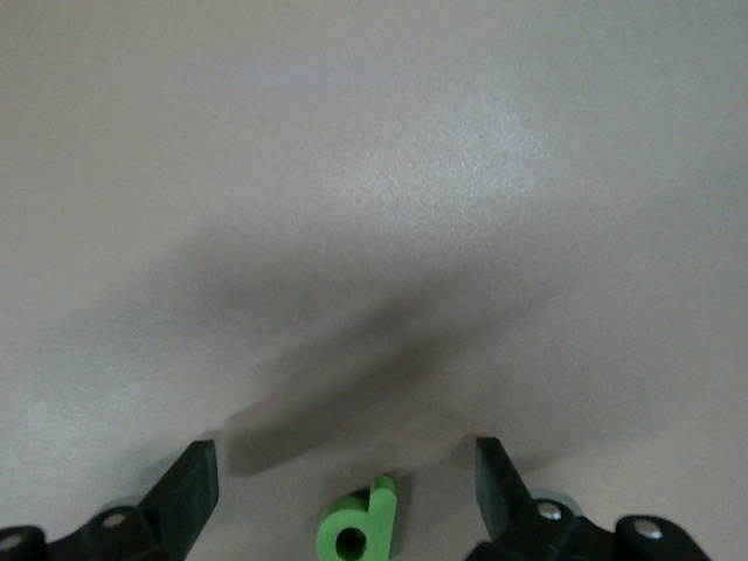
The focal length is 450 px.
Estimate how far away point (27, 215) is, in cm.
14.8
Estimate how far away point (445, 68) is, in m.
0.14
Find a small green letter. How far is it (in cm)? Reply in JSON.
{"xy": [358, 526], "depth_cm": 14.6}
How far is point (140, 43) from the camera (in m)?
0.14
